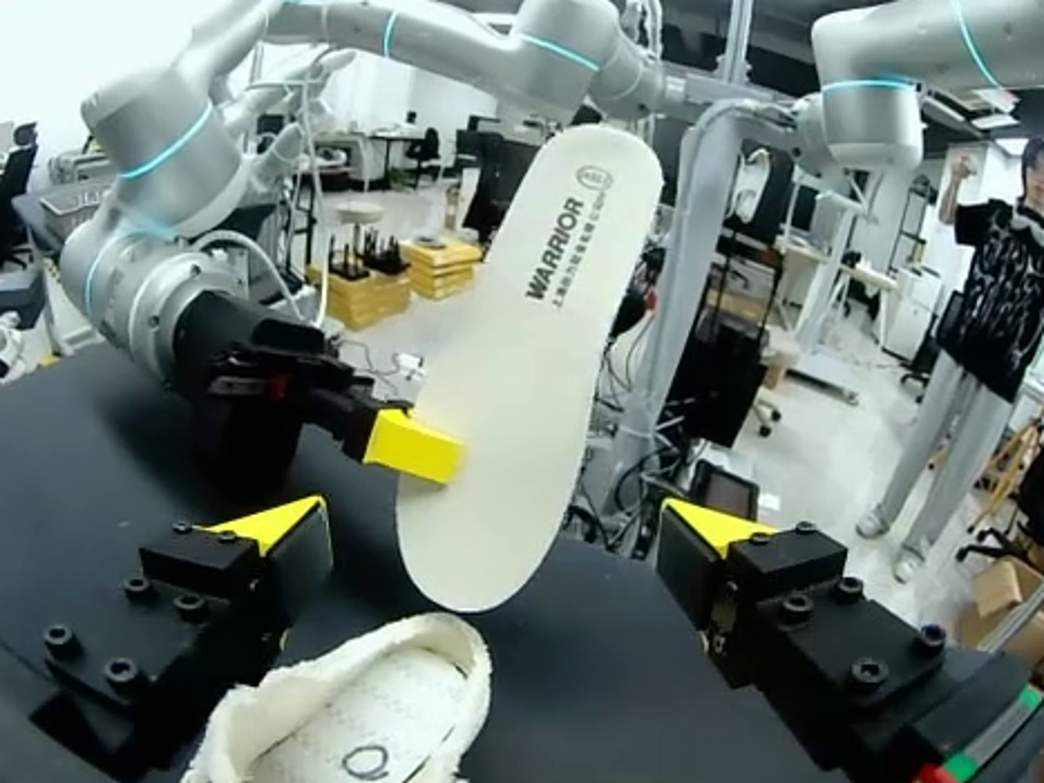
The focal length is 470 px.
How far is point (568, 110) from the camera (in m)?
0.559
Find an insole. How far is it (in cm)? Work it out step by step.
Pixel: (508, 385)
Edges: (445, 343), (593, 387)
Size in pixels = sqrt((593 - 445)**2 + (387 - 343)**2) = 154 px
Actual size ~ 7.3 cm
Depth = focal length * actual size / size in pixels = 470 * 7.3 / 154 = 22.3 cm
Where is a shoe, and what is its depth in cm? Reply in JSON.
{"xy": [414, 676], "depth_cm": 21.6}
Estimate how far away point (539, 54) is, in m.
0.492
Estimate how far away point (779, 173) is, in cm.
82.8
